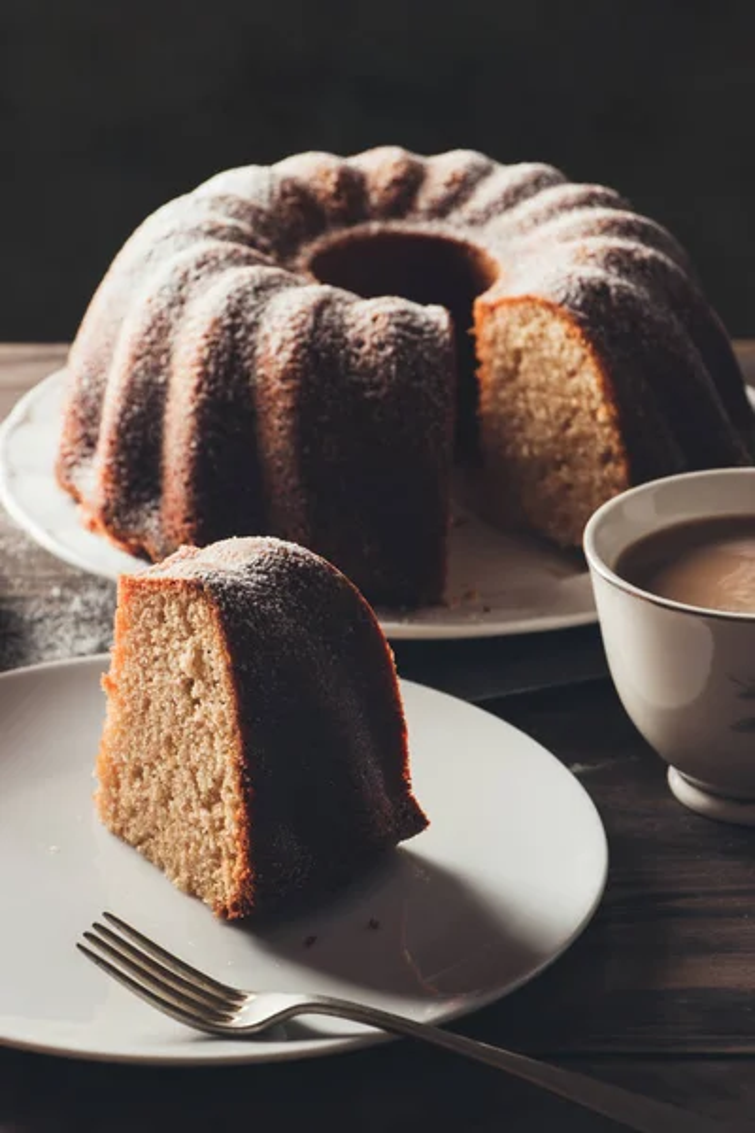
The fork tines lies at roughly 612 mm from the camera.
